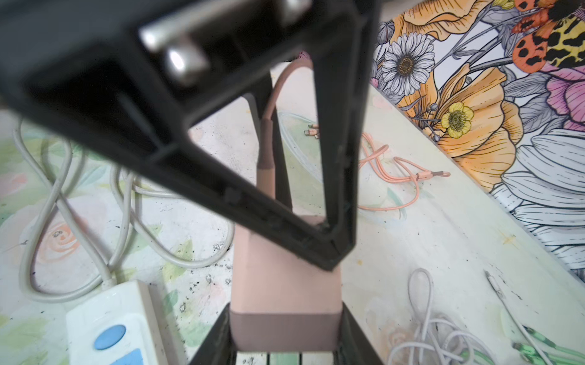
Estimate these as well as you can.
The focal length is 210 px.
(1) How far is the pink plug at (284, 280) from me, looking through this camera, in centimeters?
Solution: 7.4 cm.
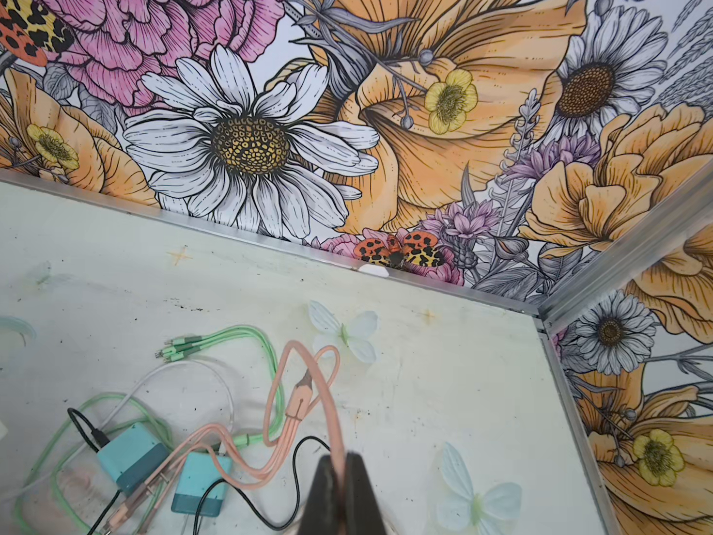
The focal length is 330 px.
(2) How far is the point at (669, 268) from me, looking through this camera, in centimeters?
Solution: 47.0 cm.
